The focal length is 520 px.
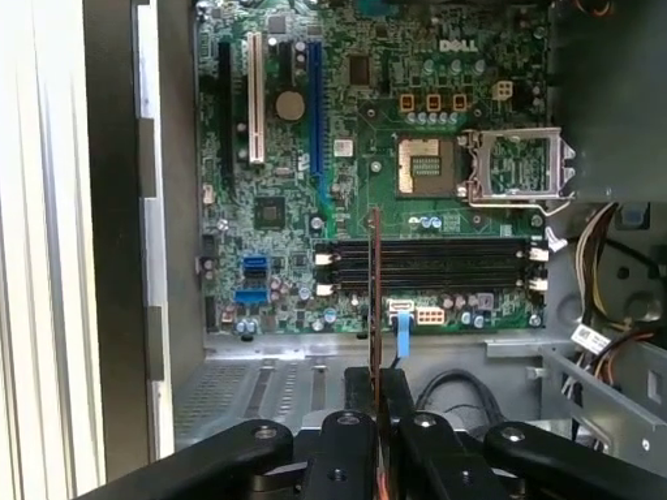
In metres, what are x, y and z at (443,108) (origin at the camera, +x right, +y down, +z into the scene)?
(0.077, -0.099, 0.359)

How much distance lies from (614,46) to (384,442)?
274 mm

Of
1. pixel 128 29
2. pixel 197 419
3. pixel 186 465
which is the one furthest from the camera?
pixel 197 419

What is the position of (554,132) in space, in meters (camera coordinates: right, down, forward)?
(0.147, -0.079, 0.339)

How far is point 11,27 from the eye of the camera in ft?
1.180

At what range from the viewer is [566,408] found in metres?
0.345

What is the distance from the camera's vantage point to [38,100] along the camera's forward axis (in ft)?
1.196

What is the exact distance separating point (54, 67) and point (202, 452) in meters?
0.355

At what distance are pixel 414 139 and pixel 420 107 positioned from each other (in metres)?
0.023

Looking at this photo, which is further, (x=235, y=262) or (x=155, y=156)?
(x=235, y=262)

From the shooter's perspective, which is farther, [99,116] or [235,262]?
[235,262]

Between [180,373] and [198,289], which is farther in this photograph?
[198,289]

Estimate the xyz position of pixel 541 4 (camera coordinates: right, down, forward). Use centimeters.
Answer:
(14.3, -16.9, 34.7)

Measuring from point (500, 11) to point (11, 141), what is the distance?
359 mm

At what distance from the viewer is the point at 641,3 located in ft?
0.863

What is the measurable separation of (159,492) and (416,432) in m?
0.054

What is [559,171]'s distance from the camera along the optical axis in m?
0.339

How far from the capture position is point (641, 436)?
260 mm

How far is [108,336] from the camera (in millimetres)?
211

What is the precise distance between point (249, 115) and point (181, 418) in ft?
0.649

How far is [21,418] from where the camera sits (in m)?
0.386

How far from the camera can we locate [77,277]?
14.84 inches

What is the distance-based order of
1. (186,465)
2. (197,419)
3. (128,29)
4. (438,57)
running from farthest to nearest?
(438,57)
(197,419)
(128,29)
(186,465)
